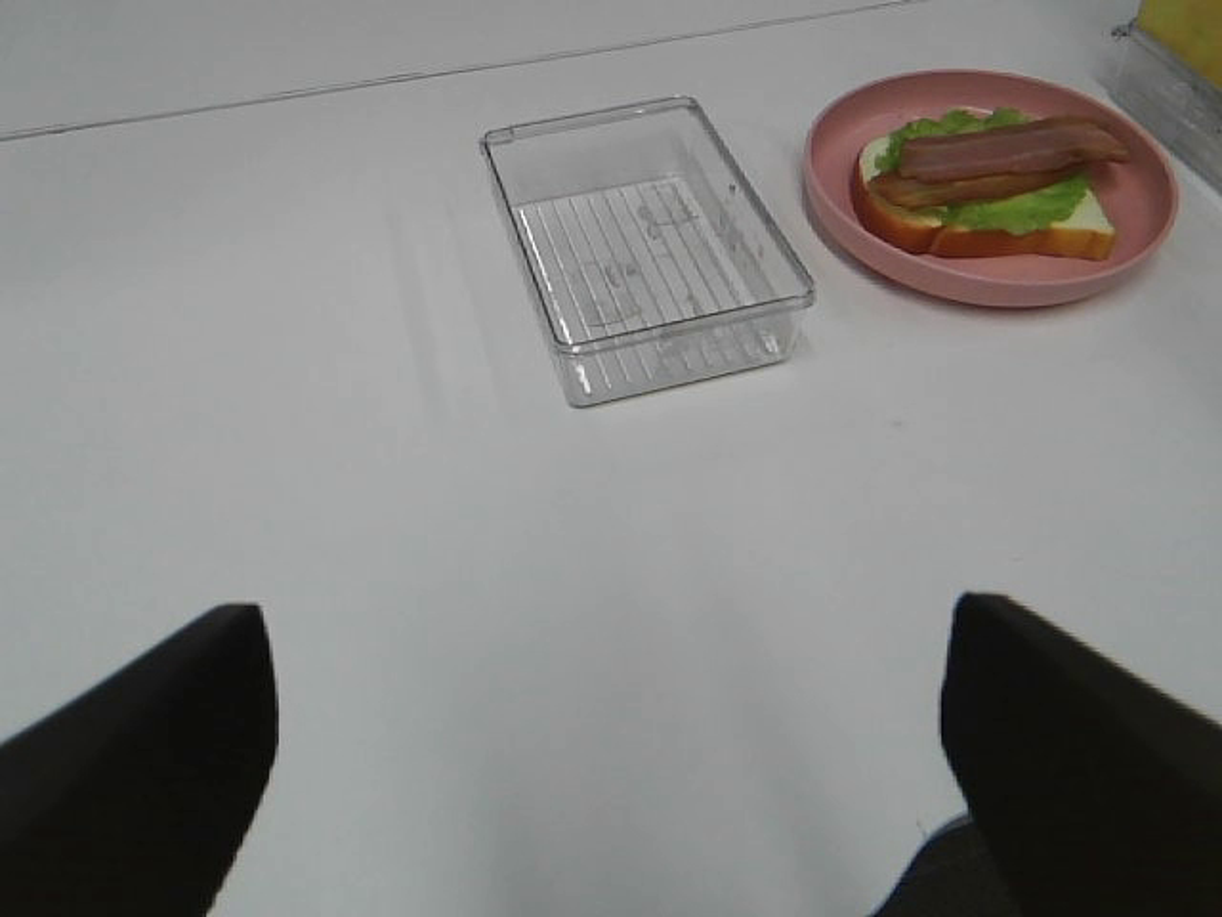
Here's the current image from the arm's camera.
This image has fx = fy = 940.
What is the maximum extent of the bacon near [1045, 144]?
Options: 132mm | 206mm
132mm
